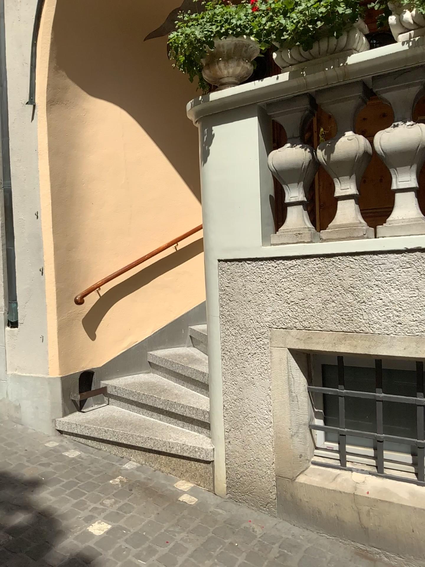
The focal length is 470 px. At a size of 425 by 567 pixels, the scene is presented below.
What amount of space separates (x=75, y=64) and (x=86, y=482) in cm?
301

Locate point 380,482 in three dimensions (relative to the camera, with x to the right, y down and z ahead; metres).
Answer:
(0.82, 0.99, 2.33)

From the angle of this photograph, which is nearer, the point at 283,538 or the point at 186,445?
the point at 283,538

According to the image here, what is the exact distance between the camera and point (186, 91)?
166 inches

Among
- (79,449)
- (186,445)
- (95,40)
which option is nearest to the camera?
(186,445)

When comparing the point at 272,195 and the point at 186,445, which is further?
the point at 186,445

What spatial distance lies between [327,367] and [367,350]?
14.7 inches

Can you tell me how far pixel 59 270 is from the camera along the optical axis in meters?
3.58

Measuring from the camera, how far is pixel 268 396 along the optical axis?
8.47 feet

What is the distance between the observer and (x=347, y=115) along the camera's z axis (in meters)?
2.36

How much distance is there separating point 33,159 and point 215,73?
1.59 m

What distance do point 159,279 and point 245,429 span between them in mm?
1793

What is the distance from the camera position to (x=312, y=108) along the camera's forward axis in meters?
2.45

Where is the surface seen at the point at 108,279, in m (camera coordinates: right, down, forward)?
(-0.86, -0.02, 3.87)

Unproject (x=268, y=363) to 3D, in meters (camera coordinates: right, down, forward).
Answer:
(0.30, 0.44, 2.58)

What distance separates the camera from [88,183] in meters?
3.77

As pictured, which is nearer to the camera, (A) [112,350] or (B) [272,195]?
(B) [272,195]

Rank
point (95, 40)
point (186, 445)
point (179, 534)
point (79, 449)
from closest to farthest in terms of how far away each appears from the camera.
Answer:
point (179, 534)
point (186, 445)
point (79, 449)
point (95, 40)

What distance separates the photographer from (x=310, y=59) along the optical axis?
238 centimetres

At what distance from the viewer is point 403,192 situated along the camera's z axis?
225cm

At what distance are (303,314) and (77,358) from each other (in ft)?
6.55

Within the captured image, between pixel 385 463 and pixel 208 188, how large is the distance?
5.76 feet

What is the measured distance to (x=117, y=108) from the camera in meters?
3.89
